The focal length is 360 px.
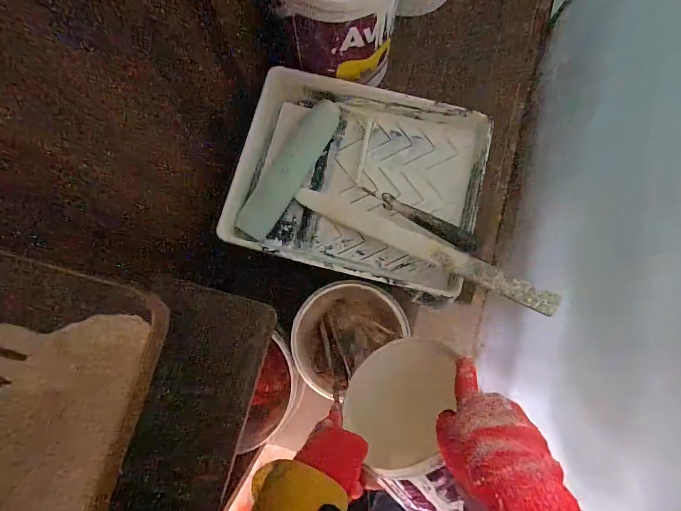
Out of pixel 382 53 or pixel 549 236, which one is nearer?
pixel 382 53

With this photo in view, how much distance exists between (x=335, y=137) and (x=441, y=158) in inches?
6.69

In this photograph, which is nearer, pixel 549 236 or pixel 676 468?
pixel 676 468

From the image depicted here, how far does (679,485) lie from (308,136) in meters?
0.667

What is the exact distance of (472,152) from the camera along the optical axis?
0.542 meters

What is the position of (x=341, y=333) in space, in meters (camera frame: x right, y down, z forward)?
(0.002, 0.151, 0.697)

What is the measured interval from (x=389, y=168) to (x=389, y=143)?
41mm

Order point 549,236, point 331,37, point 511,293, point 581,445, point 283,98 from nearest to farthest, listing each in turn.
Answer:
1. point 511,293
2. point 331,37
3. point 283,98
4. point 581,445
5. point 549,236

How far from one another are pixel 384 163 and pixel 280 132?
16.7cm

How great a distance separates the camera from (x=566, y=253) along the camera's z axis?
655 mm

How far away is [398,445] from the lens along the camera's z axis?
0.551 meters

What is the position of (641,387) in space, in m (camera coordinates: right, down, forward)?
(0.419, 0.184, 0.503)

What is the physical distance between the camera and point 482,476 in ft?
0.957

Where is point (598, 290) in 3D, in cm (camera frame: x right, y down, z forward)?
(42.1, 5.6, 58.9)

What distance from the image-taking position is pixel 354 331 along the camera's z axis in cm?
70.5

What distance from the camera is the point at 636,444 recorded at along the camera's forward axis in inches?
19.88

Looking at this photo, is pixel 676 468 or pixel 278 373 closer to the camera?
pixel 676 468

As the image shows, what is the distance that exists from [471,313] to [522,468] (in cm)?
87.0

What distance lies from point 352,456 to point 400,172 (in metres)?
0.397

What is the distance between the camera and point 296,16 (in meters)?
0.463

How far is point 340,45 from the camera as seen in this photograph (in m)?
0.487

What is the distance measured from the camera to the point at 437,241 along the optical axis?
1.601 feet

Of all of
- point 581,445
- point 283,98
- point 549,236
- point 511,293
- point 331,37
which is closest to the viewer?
point 511,293
